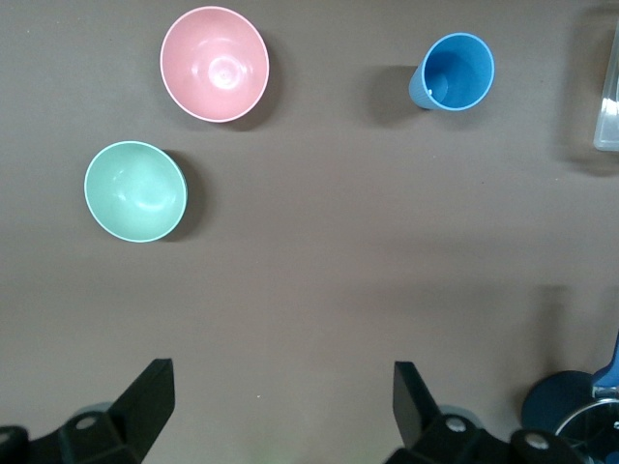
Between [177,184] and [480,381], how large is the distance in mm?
579

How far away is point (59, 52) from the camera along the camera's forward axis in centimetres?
50.5

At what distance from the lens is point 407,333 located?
23.76 inches

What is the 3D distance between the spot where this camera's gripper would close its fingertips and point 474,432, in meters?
0.084

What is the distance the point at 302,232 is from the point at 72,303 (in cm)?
38.0

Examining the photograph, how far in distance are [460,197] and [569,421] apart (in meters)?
0.358

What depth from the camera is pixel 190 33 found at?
470 millimetres

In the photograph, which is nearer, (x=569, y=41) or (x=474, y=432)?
(x=474, y=432)

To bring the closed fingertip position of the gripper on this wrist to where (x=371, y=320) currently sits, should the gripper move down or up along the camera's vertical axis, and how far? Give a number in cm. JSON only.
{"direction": "down", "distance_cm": 7.9}

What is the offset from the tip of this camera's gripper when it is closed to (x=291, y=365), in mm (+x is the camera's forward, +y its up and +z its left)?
(450, -158, 23)

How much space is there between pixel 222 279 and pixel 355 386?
0.283m

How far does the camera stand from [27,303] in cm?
58.2

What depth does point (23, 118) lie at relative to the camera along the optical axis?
0.522 metres

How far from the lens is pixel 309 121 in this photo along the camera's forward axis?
0.530m

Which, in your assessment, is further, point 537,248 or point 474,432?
point 537,248

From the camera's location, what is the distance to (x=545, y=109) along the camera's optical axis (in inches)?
20.89

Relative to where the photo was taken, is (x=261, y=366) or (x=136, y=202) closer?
(x=136, y=202)

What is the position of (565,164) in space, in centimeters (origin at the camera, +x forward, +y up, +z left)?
(54.8, 10.2, -37.4)

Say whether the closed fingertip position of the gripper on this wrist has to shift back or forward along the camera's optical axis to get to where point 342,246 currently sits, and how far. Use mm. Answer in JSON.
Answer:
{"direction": "forward", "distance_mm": 406}

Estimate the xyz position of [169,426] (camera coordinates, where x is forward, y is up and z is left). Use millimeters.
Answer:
(636, -331, 244)

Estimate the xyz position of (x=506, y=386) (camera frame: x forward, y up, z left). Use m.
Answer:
(0.628, -0.259, -0.329)

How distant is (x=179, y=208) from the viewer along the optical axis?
0.520 meters

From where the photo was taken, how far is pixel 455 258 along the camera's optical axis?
0.577 m

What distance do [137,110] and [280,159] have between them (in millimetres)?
211

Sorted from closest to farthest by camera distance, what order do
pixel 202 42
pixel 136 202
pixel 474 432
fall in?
pixel 474 432, pixel 202 42, pixel 136 202

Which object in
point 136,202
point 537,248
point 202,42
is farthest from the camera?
point 537,248

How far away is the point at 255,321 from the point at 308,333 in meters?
0.085
